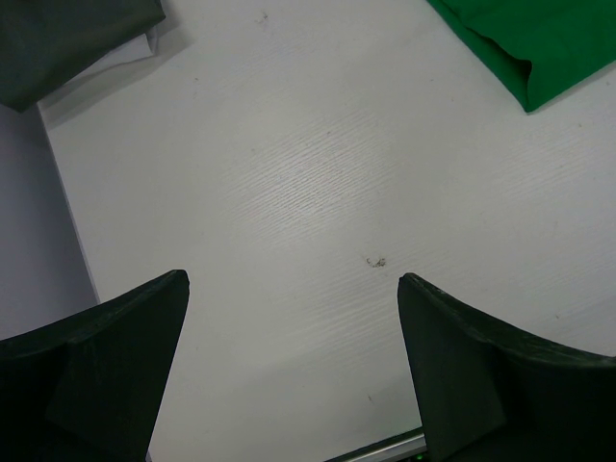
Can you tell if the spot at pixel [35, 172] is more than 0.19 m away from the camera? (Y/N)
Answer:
Y.
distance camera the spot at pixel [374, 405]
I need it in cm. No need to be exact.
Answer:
32 cm or so.
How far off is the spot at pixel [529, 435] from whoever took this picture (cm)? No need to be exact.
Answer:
Around 6 cm.
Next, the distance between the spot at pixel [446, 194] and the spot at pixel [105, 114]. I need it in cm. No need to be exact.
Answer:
About 37 cm apart.
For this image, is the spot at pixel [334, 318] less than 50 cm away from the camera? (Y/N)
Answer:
Y.
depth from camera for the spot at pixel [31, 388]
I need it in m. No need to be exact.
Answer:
Close to 0.07 m.
